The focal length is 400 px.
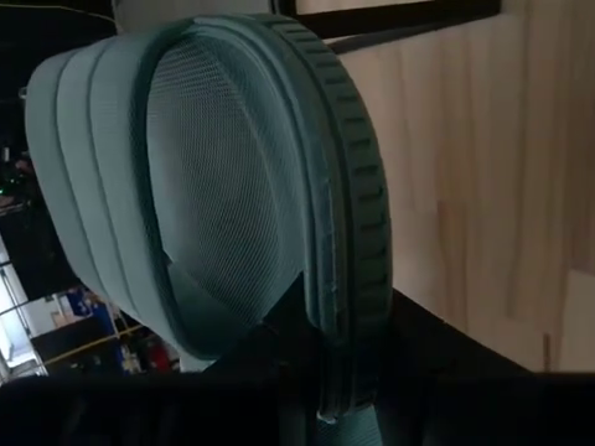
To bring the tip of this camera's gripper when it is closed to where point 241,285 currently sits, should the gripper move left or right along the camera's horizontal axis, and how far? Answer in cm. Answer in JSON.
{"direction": "left", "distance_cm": 3.3}

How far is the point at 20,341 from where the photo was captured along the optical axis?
10.068ft

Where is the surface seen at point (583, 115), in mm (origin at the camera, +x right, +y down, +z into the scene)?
(150, -56, 208)

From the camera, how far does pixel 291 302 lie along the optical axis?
8.5 centimetres

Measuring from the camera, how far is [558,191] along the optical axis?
23.0 cm

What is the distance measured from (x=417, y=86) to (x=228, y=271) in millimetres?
212

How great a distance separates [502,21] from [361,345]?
229 mm

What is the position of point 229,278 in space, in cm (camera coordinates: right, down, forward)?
(-2.6, 2.2, 15.8)

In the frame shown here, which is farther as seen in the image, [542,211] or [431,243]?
[431,243]

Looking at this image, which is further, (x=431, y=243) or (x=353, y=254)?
(x=431, y=243)

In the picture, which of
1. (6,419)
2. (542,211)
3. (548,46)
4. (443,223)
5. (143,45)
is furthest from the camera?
(443,223)

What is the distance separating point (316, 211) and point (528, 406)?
0.164ft

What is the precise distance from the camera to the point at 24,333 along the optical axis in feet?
10.100

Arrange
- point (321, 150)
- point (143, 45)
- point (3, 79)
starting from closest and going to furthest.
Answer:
1. point (321, 150)
2. point (143, 45)
3. point (3, 79)

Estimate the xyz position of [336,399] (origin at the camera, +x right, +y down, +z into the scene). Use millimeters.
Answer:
(8, 36, 82)

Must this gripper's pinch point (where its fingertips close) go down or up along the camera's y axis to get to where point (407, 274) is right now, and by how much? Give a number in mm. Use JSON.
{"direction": "down", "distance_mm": 26}

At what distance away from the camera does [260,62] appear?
8.7 cm

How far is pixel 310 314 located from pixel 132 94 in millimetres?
73

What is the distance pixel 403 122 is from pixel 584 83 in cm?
12.7

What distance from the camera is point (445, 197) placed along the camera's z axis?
0.299 meters

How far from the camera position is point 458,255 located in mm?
306

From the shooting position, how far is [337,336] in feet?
0.254

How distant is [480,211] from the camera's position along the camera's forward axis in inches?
10.94

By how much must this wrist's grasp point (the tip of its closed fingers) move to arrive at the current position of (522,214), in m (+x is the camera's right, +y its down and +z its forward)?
(0.132, -0.025, 0.143)

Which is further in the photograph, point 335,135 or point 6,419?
point 335,135

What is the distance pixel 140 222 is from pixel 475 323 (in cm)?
28.1

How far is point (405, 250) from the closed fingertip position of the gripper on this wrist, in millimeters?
258
